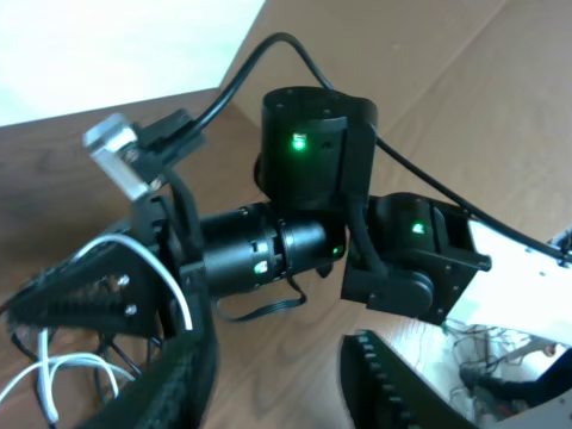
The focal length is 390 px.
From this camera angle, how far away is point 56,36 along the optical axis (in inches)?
20.93

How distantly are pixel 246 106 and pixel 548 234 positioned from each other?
75.6 centimetres

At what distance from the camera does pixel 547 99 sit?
2.396ft

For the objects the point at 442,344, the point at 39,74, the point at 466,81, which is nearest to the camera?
the point at 39,74

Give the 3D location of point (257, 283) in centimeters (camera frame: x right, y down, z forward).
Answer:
(-1.8, 4.4, 24.8)

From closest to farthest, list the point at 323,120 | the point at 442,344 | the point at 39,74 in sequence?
the point at 323,120 < the point at 39,74 < the point at 442,344

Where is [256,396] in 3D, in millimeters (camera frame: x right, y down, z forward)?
(-41, 253, 536)

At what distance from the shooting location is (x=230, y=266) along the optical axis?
9.17 inches

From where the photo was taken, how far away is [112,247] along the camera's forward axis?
0.21 meters

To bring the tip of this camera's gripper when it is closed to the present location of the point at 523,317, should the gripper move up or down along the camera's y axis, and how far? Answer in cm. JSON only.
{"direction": "down", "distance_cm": 3.0}

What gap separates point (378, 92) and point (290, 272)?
2.307ft

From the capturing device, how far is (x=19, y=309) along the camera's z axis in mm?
211

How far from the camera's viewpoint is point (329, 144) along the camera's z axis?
21.0 centimetres

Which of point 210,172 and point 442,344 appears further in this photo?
point 442,344

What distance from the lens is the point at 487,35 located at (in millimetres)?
730

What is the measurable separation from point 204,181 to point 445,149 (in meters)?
0.52

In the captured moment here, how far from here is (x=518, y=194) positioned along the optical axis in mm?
812

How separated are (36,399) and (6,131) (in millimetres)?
396

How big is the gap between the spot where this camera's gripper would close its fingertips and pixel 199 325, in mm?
125

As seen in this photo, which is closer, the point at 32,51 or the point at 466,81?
the point at 32,51

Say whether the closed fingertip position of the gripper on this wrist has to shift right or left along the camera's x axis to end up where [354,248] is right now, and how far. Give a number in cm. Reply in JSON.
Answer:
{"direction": "right", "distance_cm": 4.4}

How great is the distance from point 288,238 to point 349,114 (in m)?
0.08

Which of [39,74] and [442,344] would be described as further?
[442,344]

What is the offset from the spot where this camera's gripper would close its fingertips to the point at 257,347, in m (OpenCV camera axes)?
(-0.040, 0.169, 0.494)

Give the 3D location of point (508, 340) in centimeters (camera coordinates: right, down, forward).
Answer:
(161.3, 91.4, 281.8)

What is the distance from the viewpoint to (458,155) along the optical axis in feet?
2.74

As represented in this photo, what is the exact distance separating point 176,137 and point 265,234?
78mm
